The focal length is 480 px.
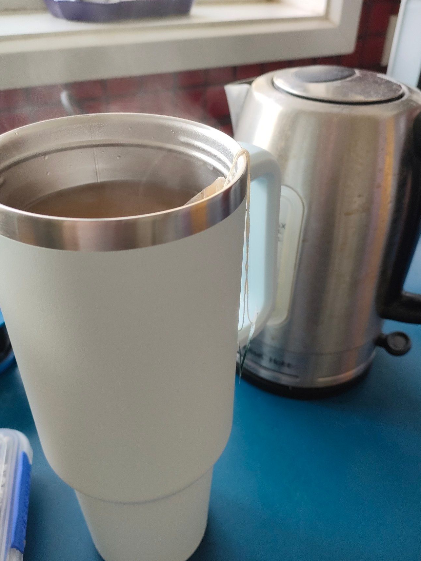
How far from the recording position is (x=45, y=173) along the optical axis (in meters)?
0.33

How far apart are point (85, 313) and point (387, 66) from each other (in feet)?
3.24

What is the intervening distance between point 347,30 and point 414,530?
30.1 inches

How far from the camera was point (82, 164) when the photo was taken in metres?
0.34

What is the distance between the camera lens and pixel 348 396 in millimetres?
581

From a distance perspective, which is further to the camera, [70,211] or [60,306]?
[70,211]

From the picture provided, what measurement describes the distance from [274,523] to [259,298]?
0.72ft

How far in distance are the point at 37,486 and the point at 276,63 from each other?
75 cm

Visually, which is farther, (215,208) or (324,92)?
(324,92)

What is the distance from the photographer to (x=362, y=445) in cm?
52

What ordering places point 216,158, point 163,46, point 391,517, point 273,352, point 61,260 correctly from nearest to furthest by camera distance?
1. point 61,260
2. point 216,158
3. point 391,517
4. point 273,352
5. point 163,46

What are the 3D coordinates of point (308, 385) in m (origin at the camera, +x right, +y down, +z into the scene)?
(0.12, 0.12, 0.57)

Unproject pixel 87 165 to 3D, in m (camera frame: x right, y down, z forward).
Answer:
(-0.09, -0.08, 0.34)

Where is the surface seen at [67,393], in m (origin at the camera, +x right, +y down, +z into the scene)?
(-0.08, 0.07, 0.28)

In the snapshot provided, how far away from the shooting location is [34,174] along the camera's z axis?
0.33m

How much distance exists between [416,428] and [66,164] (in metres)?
0.46

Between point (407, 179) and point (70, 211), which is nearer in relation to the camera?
point (70, 211)

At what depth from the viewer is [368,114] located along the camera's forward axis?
1.42 feet

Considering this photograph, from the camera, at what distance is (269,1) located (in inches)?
37.2

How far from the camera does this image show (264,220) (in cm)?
39

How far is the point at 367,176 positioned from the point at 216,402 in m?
0.25

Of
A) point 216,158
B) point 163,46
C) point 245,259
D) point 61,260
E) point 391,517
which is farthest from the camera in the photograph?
point 163,46

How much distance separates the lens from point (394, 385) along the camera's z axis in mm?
592
